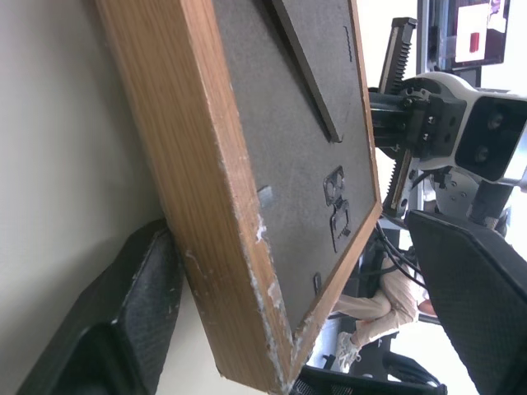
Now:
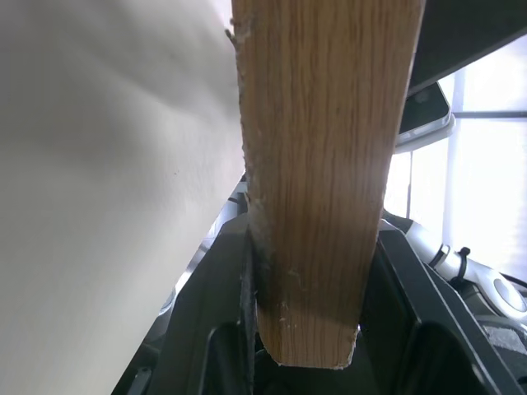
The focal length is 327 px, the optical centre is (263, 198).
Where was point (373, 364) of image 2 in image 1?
on the gripper
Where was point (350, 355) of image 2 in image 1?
on the gripper
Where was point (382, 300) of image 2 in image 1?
on the gripper
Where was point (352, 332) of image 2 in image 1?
on the gripper
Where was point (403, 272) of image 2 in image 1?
on the gripper
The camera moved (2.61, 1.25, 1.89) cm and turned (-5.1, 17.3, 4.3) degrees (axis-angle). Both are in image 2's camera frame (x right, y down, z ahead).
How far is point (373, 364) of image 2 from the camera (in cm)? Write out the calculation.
Match in image 1: it moves with the camera, so can't triangulate
Depth ≈ 6.8 cm
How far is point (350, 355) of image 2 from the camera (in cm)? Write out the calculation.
Match in image 1: it moves with the camera, so can't triangulate
Depth ≈ 8.9 cm
